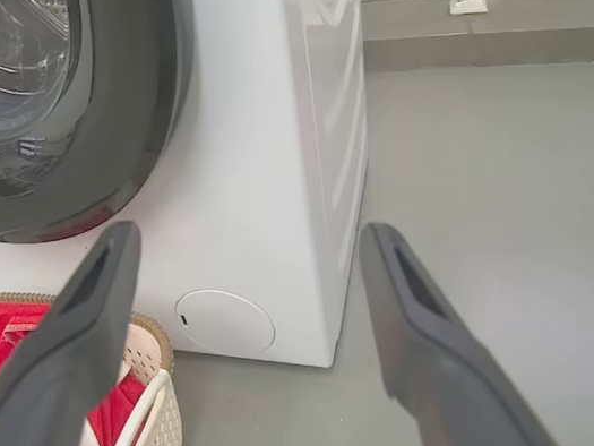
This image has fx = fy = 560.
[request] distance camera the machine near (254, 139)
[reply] I'd say 451 mm.
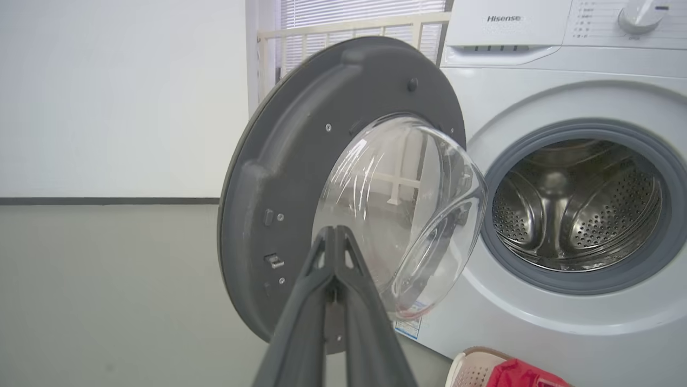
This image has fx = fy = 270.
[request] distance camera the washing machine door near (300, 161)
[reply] I'd say 160 mm.
